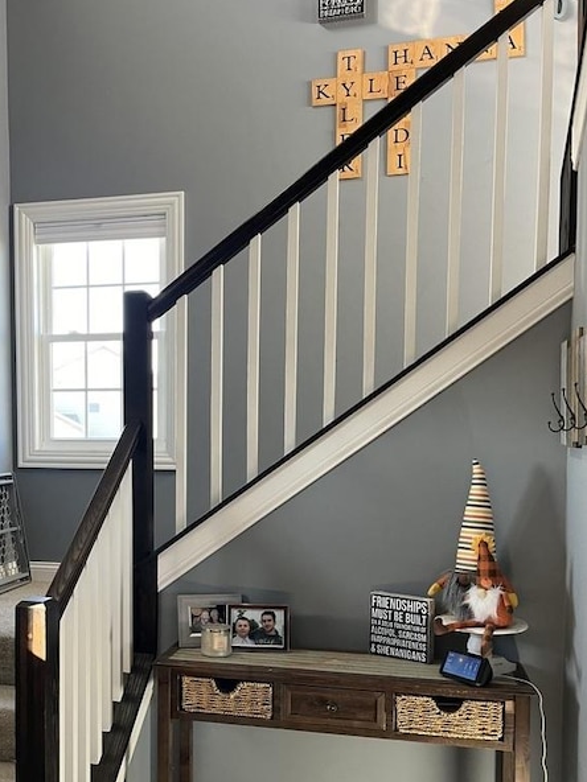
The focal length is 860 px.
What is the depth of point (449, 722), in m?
2.449
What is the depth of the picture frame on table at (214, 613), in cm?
287.5
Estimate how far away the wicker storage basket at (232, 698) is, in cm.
264.5
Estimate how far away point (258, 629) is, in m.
2.789
